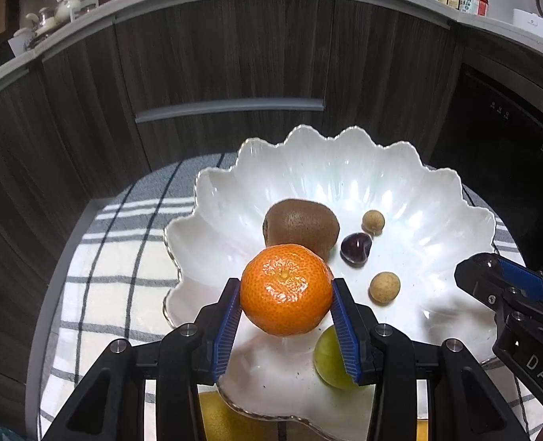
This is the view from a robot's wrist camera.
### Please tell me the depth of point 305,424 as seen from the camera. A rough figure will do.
9 centimeters

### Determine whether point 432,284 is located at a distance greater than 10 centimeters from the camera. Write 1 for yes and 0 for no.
1

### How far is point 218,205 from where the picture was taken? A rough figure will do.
21 centimeters

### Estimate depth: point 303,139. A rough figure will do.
26 centimeters

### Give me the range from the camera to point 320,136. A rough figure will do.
26 centimeters

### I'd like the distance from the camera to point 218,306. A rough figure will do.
9 centimeters

